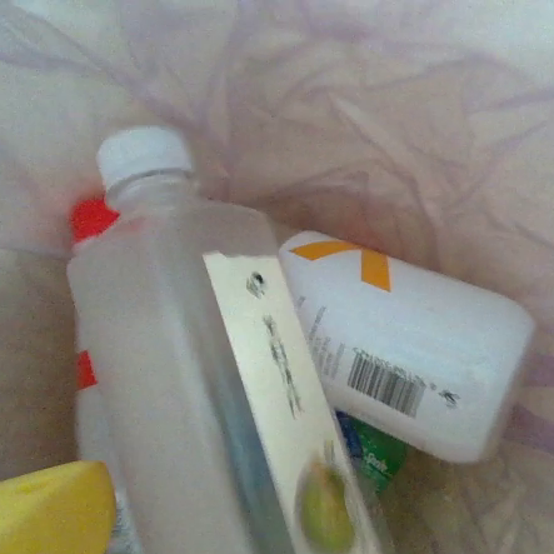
Question: If this photo were printed on thin paper and viewed from the printed side, on which side would the white barcoded bottle at pixel (410, 350) be: left or right?
Answer: Right

Question: Ignoring the half of the frame that the red cap at pixel (94, 219) is in, which half remains to look at, left or right?
Answer: Right

Question: Reading the picture like a line of English text, which of the red cap at pixel (94, 219) or the white barcoded bottle at pixel (410, 350) would you reach last?
Answer: The white barcoded bottle

